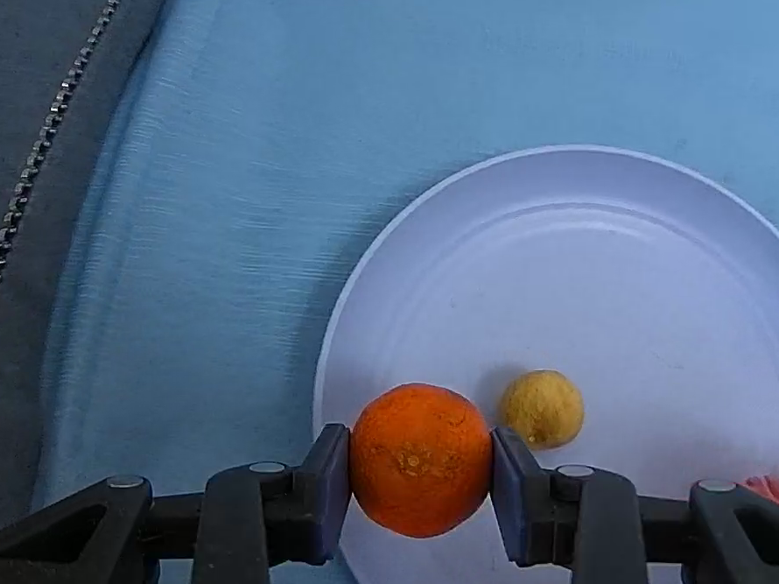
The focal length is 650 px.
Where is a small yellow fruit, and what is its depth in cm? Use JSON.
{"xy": [541, 403], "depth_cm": 19.7}
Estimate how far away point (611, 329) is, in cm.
22.9
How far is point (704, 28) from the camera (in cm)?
31.0
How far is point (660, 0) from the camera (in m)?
0.316
